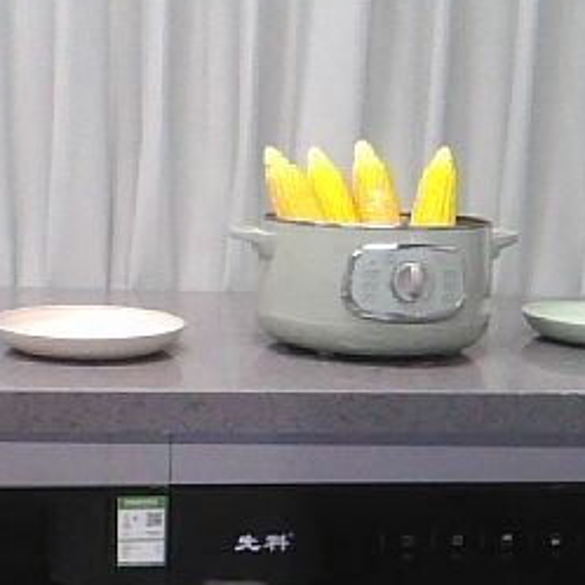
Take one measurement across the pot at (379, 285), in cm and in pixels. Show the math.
True span: about 22.5 cm
Edges: (261, 284), (489, 287)
Span in the image = sqrt((489 - 261)^2 + (287 - 284)^2) = 228 px
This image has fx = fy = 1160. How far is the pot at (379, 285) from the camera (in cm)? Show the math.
Distance from the camera = focal length * true span / span in the image = 1160 * 22.5 / 228 = 114.5 cm
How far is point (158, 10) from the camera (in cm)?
151.2
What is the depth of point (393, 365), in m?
1.130
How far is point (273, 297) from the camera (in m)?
1.173
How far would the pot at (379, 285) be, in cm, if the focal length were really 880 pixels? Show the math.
Distance from the camera = focal length * true span / span in the image = 880 * 22.5 / 228 = 86.8 cm
